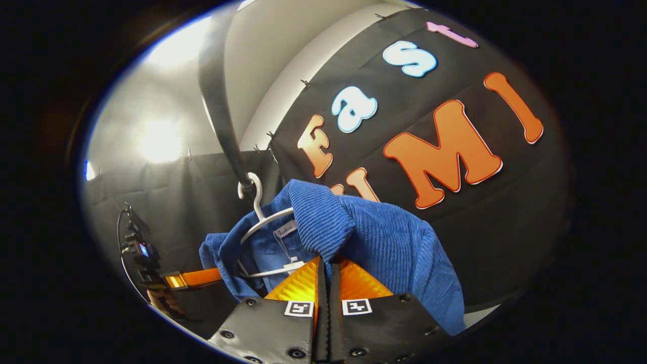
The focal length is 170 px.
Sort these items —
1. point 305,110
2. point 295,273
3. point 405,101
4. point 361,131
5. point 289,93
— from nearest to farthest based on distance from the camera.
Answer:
1. point 295,273
2. point 405,101
3. point 361,131
4. point 305,110
5. point 289,93

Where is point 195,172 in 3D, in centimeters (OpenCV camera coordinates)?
(-74.1, -8.7, 72.0)

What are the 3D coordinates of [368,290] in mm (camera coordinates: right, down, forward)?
(27, 74, 80)

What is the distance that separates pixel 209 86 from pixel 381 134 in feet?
2.009

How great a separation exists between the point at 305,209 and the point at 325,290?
0.085 metres

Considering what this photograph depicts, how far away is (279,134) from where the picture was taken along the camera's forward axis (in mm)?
1079

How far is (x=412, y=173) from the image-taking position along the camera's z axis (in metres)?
0.523

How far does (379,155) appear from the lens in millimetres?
604

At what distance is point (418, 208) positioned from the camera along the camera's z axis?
533 millimetres

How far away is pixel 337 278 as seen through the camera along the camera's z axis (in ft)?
0.317

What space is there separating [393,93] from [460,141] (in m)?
0.327

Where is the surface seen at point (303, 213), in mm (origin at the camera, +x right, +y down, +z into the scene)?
(-20, 28, 147)

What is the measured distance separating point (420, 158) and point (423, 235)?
0.459 m

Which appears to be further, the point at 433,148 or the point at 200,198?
the point at 200,198

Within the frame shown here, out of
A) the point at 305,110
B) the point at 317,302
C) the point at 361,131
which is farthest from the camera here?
the point at 305,110

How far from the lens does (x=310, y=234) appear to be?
0.444 ft

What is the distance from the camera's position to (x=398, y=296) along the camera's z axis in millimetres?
62

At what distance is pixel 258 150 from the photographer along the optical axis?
3.672 feet

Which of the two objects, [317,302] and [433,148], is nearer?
[317,302]

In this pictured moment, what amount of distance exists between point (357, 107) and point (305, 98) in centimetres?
40.4

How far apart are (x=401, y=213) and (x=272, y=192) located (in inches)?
39.93

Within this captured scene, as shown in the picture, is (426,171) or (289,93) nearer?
(426,171)

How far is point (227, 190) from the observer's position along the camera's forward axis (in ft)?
2.728
